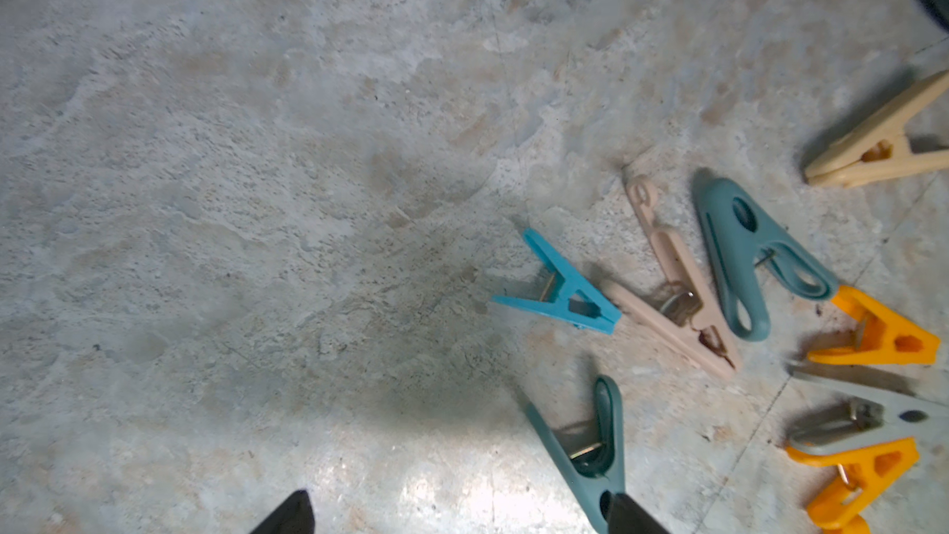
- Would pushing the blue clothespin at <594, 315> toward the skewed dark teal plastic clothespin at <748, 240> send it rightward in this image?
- yes
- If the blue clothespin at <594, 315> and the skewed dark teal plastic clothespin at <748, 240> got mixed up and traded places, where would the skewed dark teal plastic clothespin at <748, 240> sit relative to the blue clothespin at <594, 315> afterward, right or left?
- left
